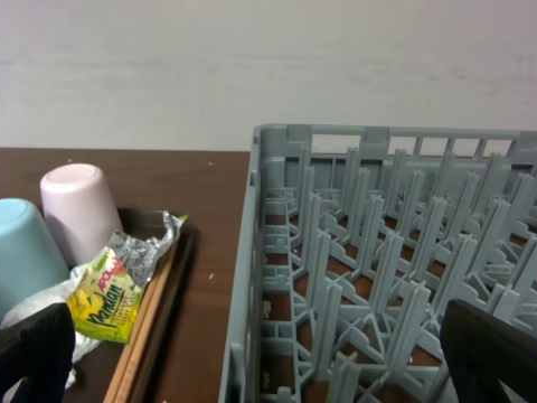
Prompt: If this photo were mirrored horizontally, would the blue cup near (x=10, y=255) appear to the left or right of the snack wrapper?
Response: Right.

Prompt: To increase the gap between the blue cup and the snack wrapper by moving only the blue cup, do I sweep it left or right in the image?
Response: Left.

